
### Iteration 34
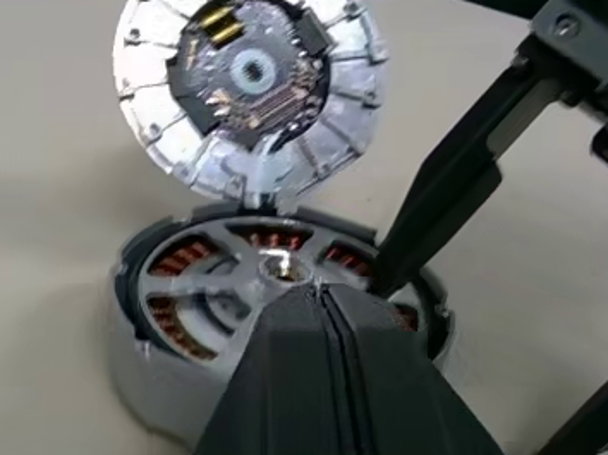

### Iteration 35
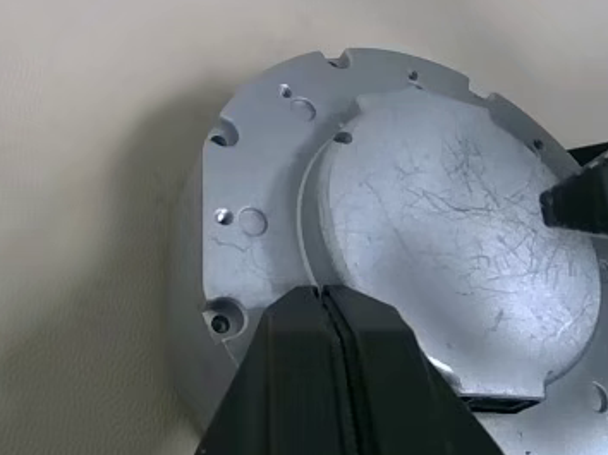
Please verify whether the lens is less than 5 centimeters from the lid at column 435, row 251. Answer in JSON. {"result": false}
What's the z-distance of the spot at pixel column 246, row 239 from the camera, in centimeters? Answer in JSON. {"result_cm": 10.9}
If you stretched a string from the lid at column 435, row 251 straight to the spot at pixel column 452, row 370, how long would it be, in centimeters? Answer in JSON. {"result_cm": 2.0}
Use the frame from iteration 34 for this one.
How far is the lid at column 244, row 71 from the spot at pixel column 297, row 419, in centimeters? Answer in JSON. {"result_cm": 16.7}
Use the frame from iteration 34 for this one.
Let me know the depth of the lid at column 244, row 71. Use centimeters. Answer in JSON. {"result_cm": 21.6}
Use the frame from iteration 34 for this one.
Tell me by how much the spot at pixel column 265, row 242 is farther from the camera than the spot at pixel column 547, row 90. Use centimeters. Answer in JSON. {"result_cm": 3.7}
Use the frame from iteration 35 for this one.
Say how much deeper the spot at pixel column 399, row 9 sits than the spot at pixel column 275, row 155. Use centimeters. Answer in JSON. {"result_cm": 7.3}
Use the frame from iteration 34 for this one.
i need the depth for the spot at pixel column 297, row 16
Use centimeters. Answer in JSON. {"result_cm": 21.8}
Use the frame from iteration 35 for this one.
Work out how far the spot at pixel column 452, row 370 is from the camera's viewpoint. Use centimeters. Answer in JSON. {"result_cm": 10.6}
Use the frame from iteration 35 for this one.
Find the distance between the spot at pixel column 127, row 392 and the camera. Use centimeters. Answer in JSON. {"result_cm": 11.5}
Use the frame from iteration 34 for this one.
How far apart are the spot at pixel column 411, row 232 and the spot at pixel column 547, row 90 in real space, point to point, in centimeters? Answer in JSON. {"result_cm": 5.0}
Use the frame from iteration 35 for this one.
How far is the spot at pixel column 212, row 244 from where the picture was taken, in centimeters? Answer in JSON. {"result_cm": 10.6}
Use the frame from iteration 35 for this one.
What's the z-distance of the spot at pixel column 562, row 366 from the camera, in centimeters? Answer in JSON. {"result_cm": 11.5}
